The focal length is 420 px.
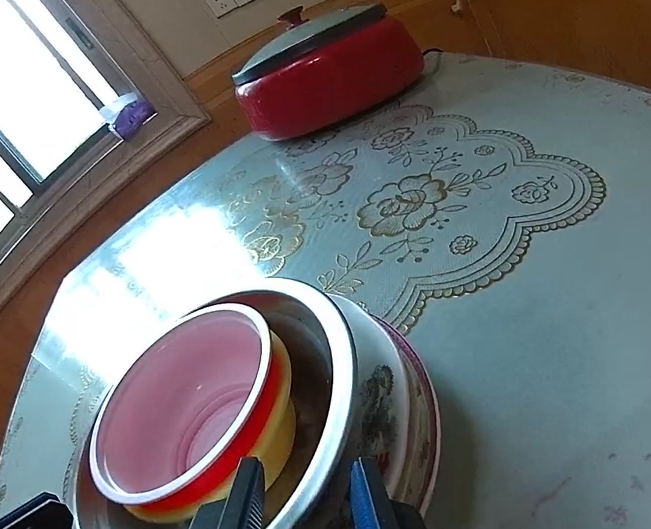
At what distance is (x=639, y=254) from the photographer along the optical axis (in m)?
0.210

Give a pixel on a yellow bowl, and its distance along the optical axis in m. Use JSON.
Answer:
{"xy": [280, 427], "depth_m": 0.158}

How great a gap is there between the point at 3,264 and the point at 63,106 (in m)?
0.686

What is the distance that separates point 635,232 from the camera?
0.224 m

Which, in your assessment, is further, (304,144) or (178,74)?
(178,74)

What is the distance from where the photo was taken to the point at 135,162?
1.359m

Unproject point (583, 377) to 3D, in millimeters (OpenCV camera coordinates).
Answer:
(131, 49, 174)

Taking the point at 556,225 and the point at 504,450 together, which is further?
the point at 556,225

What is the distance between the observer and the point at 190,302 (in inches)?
16.64

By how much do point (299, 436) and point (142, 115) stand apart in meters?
1.445

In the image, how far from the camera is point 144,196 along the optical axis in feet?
4.694

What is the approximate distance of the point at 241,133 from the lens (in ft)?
4.739

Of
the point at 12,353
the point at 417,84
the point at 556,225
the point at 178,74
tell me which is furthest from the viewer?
the point at 12,353

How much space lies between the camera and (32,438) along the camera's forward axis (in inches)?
15.66

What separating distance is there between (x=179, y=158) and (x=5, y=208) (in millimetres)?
801

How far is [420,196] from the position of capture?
1.208 ft

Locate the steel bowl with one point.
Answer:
(335, 359)

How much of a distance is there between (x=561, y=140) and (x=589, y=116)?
0.219 feet

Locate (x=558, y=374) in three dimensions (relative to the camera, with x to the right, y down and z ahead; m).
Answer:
(0.120, 0.050, 0.183)
